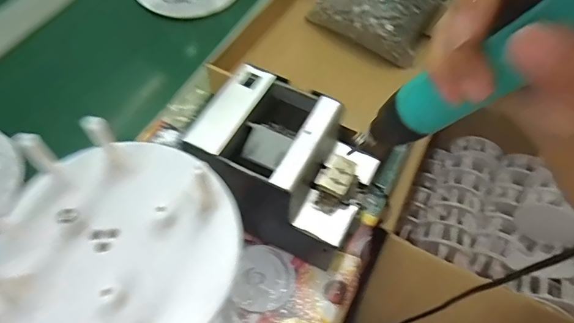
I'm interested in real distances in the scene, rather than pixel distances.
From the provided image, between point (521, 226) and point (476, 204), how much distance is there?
8.6cm

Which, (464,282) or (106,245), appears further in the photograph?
(464,282)

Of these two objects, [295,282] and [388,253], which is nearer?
[295,282]

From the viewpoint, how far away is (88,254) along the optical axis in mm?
183

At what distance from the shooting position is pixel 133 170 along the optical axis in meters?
0.203

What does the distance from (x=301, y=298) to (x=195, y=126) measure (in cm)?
22.5

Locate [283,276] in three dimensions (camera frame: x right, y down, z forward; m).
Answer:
(-0.005, 0.133, 0.483)

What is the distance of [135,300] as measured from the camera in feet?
0.572

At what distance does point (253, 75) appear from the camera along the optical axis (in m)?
0.455

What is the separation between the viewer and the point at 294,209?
1.435 ft

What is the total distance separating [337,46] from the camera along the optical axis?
0.688 metres

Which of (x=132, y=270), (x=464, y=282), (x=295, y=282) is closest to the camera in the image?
(x=132, y=270)

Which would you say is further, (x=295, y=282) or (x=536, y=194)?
(x=536, y=194)

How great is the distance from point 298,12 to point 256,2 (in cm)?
45.7

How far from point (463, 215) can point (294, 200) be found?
516 mm

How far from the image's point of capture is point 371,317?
610 mm

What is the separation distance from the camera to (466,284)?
545 mm

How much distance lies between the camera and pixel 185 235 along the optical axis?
0.628 feet

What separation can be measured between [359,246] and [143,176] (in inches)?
13.98

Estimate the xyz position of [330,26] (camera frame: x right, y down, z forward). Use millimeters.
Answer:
(70, -219, 679)

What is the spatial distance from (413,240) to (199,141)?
0.577 metres

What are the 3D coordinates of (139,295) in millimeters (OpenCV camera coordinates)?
(-62, 57, 176)

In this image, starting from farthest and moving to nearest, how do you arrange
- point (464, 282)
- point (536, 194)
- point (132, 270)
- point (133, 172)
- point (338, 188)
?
point (536, 194), point (464, 282), point (338, 188), point (133, 172), point (132, 270)
